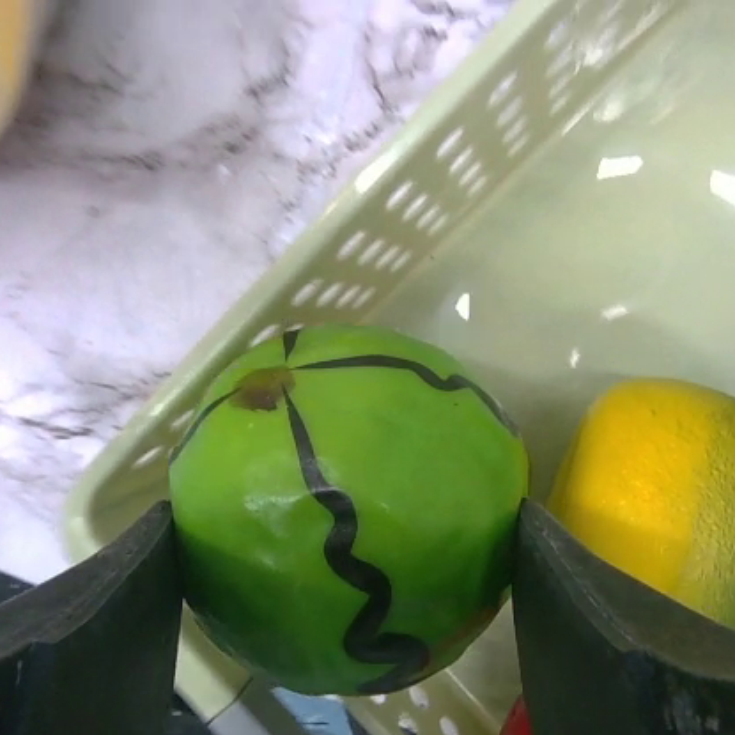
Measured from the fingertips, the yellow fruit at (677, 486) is 7.3 centimeters away.
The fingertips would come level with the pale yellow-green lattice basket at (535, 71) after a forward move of 6.9 centimeters.
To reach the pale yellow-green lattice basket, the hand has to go right.
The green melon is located 3.6 centimeters from the end effector's fingertips.
